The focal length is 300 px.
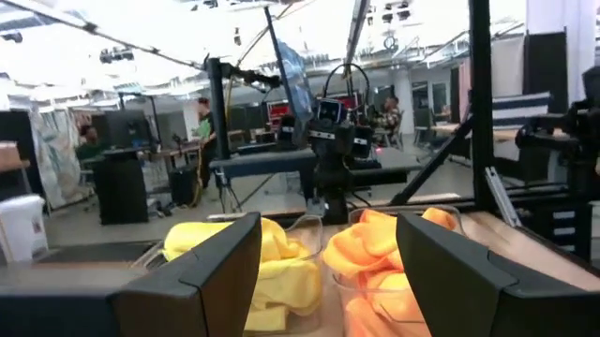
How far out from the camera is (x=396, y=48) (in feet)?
14.455

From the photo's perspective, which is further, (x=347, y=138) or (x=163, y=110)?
(x=163, y=110)

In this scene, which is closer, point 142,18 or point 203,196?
point 142,18

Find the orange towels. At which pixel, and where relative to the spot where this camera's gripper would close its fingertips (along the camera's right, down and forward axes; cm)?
[384, 253], offset (8.9, 8.0, 25.6)

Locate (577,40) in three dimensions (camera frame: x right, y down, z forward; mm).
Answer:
(3059, -1454, 3343)

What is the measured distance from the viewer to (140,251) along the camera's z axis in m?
3.117

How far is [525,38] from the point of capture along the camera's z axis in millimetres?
2922

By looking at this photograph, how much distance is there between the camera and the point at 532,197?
0.729 meters

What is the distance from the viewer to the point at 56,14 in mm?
3498

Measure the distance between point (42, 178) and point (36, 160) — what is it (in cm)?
29.7

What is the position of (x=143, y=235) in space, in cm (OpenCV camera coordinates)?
(-189.9, 76.7, 360.8)

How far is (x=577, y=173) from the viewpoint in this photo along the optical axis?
71.7 centimetres

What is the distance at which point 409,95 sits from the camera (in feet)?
14.277

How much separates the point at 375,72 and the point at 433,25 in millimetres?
1081

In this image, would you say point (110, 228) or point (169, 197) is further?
point (169, 197)

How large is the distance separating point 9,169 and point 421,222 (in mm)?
4681

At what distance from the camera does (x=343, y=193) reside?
2.538 feet

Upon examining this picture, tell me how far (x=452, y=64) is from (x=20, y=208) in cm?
562.8

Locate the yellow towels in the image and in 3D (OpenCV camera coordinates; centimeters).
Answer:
[280, 271], at (-2.6, 11.9, 35.9)
